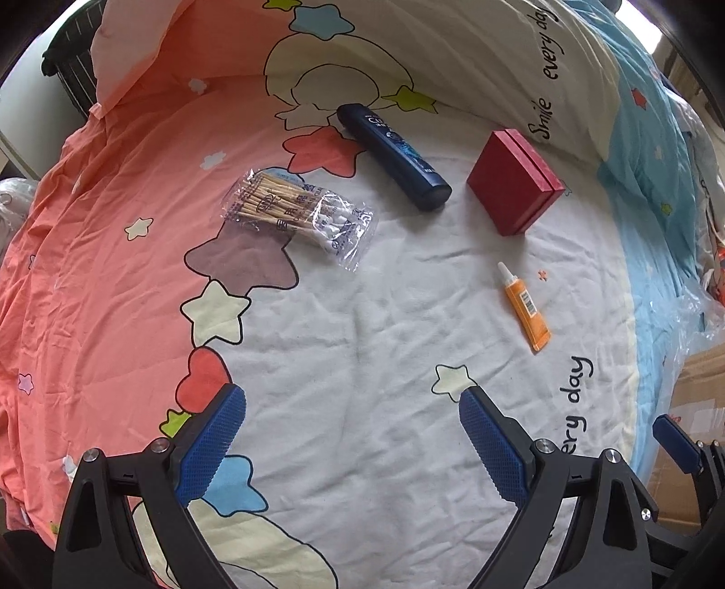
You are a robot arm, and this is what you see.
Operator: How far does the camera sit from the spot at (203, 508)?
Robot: 145mm.
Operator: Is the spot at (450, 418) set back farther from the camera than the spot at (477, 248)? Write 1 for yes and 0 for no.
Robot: 0
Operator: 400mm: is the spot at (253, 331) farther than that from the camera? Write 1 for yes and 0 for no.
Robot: 0
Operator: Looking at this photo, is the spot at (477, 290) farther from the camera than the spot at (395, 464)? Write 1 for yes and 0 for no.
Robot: 1
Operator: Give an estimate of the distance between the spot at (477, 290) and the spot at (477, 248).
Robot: 38mm.
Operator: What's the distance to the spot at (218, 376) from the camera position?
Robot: 174mm.
